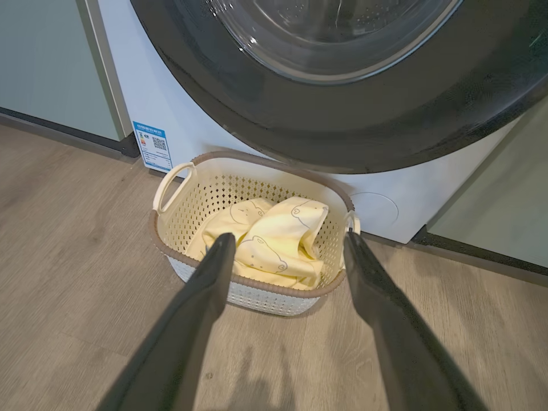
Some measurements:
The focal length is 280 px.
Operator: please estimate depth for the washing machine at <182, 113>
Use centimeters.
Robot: The distance between the lens and the washing machine at <182, 113> is 49.5 cm.
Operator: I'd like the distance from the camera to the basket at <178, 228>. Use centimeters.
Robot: Seen from the camera, the basket at <178, 228> lies at a depth of 47.4 cm.
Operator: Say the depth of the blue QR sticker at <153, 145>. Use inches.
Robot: From the lens, the blue QR sticker at <153, 145> is about 22.9 in away.
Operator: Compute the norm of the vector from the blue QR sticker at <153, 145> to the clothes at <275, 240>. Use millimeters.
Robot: The blue QR sticker at <153, 145> and the clothes at <275, 240> sit about 347 mm from each other.
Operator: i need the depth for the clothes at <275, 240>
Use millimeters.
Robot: The depth of the clothes at <275, 240> is 408 mm.
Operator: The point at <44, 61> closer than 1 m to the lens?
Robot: Yes
